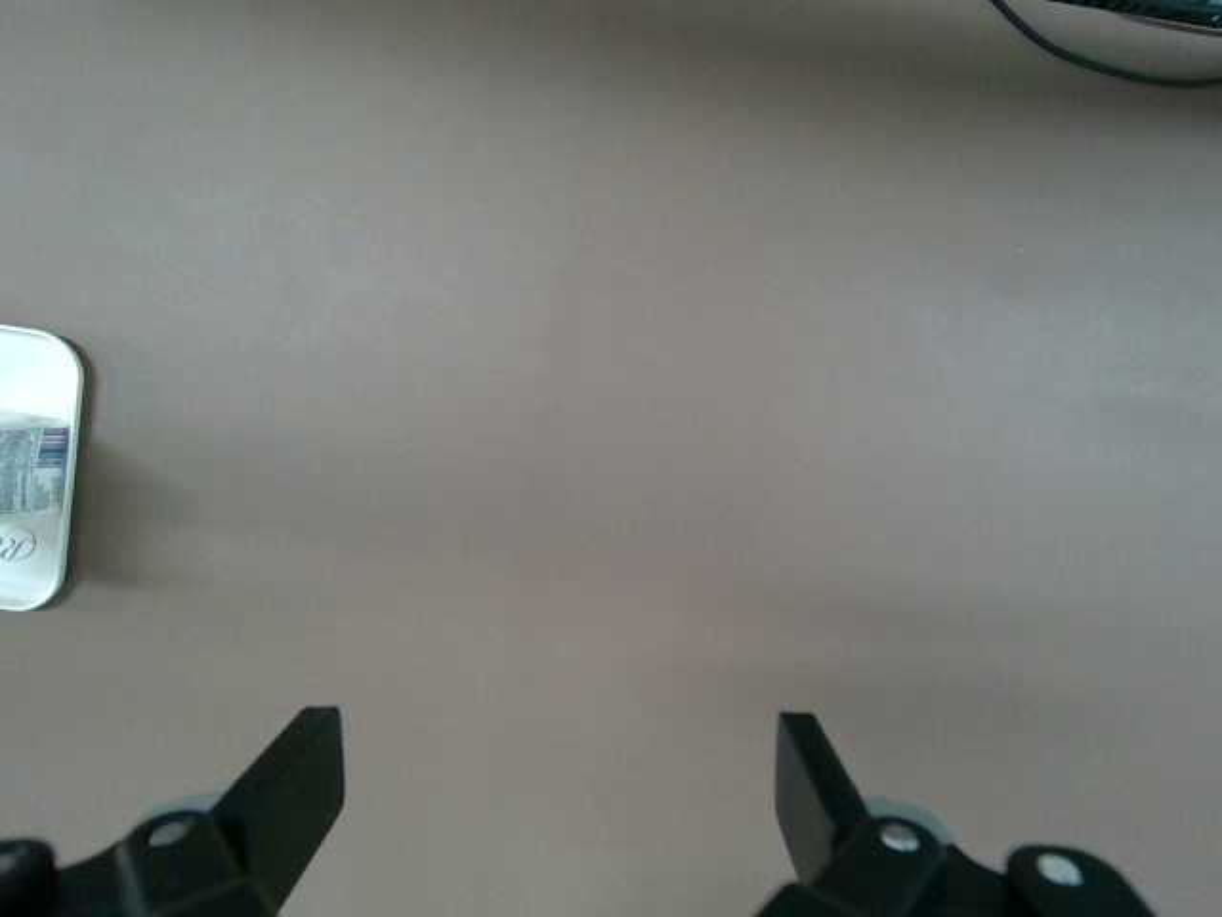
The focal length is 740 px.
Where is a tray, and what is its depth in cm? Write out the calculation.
Position in the image: (39, 480)
Endpoints: (42, 331), (42, 604)
Size in the image = 604 - 331 = 273 px
Actual size: about 21.4 cm
Distance from the camera = focal length * actual size / size in the image = 740 * 21.4 / 273 = 58.0 cm
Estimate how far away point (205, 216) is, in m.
0.57
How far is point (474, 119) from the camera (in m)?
0.56
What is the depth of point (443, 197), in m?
0.57
